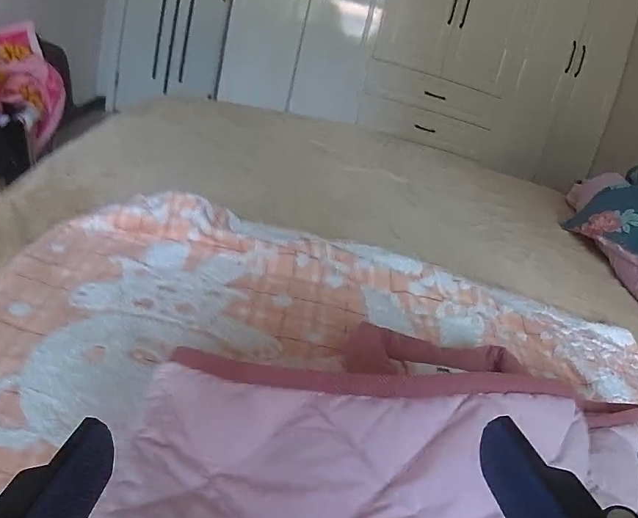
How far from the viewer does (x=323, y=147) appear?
122.2 centimetres

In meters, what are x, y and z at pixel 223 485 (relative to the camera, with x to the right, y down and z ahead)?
(-0.051, 0.123, 0.221)

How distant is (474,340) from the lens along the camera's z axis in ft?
1.890

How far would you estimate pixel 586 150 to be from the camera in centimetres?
247.3

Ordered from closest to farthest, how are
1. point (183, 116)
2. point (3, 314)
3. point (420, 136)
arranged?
point (3, 314) < point (183, 116) < point (420, 136)

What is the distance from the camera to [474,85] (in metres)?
2.335

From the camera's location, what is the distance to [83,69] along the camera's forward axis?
8.239 feet

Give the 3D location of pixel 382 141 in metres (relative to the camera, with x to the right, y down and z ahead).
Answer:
(0.217, -0.397, 1.488)

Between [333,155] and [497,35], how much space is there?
5.644 feet

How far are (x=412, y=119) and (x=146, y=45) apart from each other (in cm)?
182.8

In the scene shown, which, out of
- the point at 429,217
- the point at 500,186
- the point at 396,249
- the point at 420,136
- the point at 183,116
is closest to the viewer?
the point at 396,249

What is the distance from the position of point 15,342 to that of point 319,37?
7.478 feet

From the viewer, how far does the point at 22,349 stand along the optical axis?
358mm

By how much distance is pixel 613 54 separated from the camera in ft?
7.106

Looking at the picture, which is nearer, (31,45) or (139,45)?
(31,45)

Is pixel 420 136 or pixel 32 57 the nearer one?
pixel 32 57

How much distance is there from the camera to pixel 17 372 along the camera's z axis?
1.097 feet

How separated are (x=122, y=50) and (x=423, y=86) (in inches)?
79.56

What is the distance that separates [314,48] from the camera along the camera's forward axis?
2.259 m

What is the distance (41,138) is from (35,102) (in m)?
0.165

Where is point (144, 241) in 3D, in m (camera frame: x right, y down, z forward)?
(-0.231, -0.027, 0.569)

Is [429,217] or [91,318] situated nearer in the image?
[91,318]

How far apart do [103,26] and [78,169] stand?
256.4 centimetres
